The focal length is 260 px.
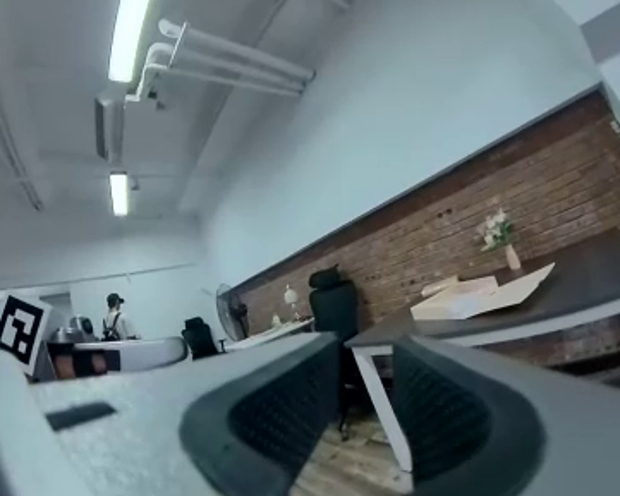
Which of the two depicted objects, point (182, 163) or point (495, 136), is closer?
point (495, 136)

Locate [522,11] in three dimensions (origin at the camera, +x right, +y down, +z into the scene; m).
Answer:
(1.037, -1.220, 0.711)

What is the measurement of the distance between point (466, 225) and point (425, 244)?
322mm

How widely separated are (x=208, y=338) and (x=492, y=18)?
212.76 inches

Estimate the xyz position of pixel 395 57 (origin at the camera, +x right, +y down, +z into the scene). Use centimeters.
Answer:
(52.2, -126.9, 138.4)

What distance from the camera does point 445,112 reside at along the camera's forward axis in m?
1.21

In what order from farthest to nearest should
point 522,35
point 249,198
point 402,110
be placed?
point 249,198, point 402,110, point 522,35

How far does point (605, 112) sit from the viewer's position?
0.63 m

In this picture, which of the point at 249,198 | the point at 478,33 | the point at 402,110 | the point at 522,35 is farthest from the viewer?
the point at 249,198

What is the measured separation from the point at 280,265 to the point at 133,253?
3085mm

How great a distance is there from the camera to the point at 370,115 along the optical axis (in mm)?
1636

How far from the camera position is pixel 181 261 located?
15.809 ft

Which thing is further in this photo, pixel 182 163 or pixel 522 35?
pixel 182 163

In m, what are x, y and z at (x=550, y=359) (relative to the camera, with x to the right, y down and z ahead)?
(1.304, 0.700, 1.049)

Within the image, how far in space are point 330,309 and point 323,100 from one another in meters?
1.76

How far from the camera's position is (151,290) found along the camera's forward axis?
4.44 m

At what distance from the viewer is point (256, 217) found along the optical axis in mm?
3138

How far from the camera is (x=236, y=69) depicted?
1.85 meters

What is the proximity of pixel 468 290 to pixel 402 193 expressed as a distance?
0.75m

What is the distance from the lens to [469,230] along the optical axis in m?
1.36

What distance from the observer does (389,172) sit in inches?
62.91

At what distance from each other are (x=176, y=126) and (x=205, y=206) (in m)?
1.95

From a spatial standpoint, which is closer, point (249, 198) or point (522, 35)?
point (522, 35)
